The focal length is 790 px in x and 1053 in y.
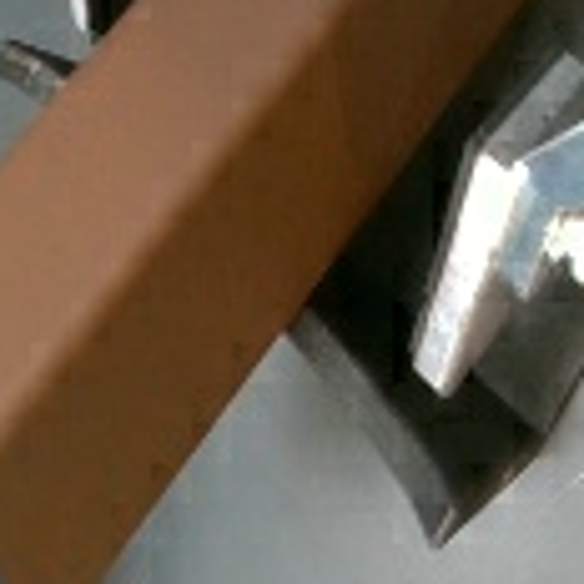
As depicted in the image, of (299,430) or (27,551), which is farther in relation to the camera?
(299,430)

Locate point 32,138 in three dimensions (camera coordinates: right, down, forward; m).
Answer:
(-0.039, -0.017, 0.115)

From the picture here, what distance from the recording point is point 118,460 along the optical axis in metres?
0.122

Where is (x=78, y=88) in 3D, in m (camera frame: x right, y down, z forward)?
(-0.033, -0.023, 0.118)

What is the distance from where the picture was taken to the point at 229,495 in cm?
23.0

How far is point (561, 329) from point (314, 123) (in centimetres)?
8.3

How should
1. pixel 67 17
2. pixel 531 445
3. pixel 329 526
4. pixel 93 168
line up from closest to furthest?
pixel 93 168 → pixel 531 445 → pixel 329 526 → pixel 67 17

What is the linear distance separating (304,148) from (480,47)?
2.15 inches

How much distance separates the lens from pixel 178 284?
0.115 m

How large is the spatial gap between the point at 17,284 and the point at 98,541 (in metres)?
0.039

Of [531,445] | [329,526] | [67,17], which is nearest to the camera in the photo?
[531,445]

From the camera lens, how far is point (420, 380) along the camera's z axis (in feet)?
0.526

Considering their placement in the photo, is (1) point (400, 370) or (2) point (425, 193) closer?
(1) point (400, 370)

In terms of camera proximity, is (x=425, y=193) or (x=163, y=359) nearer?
(x=163, y=359)

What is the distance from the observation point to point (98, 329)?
4.15 inches

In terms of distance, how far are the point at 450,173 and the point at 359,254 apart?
27 millimetres

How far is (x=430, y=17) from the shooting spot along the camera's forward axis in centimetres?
14.2

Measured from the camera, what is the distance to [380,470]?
0.210 meters

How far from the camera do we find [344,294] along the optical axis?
177 mm

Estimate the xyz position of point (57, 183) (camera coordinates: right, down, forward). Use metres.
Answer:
(-0.034, -0.012, 0.112)

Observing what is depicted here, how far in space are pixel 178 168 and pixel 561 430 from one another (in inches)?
4.58

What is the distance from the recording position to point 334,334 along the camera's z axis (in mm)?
151
